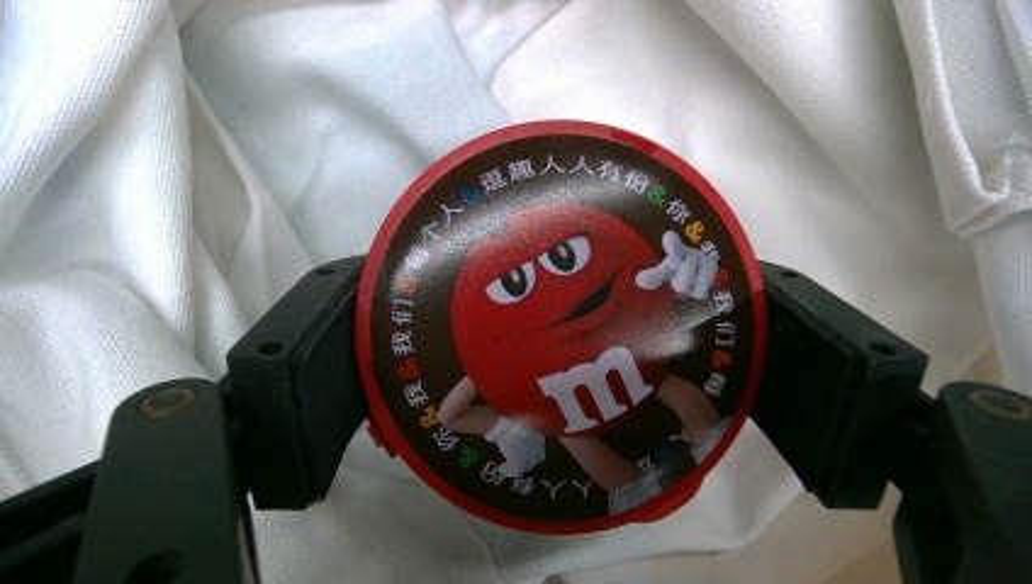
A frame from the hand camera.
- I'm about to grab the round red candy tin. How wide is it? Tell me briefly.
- 6.5 centimeters
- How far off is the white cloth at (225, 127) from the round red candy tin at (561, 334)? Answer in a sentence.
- The distance is about 12.5 centimeters.
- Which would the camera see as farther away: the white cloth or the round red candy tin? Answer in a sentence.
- That would be the white cloth.
